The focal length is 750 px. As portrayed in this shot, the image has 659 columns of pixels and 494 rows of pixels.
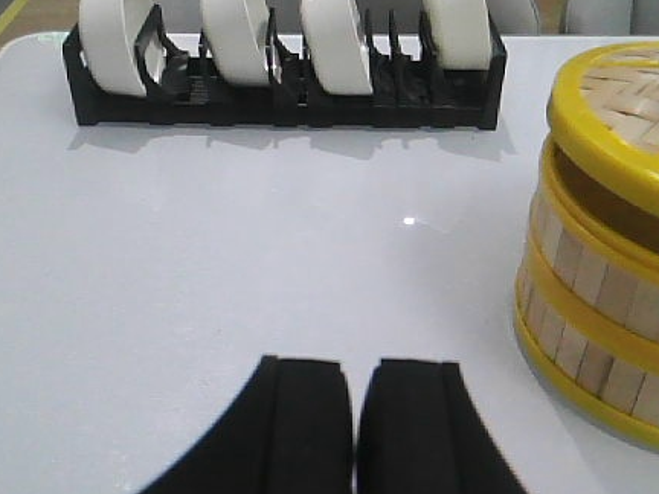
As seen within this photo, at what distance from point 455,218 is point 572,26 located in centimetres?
48.3

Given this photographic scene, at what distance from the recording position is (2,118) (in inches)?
28.79

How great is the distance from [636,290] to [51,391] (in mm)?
346

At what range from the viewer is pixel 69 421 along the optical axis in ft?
1.476

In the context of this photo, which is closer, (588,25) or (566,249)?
(566,249)

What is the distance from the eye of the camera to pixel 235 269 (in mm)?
559

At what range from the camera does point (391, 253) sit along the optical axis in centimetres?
57.3

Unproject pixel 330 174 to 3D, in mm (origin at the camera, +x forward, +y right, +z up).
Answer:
(662, 1, 64)

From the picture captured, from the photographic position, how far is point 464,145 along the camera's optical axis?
0.703 meters

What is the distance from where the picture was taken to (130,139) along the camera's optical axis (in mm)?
704

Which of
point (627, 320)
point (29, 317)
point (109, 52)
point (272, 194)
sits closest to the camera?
point (627, 320)

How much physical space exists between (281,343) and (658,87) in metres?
0.279

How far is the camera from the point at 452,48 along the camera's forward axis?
2.250ft

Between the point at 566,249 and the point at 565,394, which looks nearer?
the point at 566,249

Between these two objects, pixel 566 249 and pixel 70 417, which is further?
pixel 70 417

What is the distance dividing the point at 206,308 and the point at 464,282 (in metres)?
0.187

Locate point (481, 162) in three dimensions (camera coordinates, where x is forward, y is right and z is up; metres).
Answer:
(0.679, 0.139, 0.078)

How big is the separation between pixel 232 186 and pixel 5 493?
0.310 m

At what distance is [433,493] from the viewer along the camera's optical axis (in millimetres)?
83

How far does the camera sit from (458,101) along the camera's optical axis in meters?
0.715

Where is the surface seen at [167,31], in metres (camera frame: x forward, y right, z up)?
(0.915, -0.196, 0.261)

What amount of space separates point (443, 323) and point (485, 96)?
11.16 inches

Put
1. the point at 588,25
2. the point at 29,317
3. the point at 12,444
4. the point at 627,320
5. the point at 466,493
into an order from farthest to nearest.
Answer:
the point at 588,25, the point at 29,317, the point at 12,444, the point at 627,320, the point at 466,493
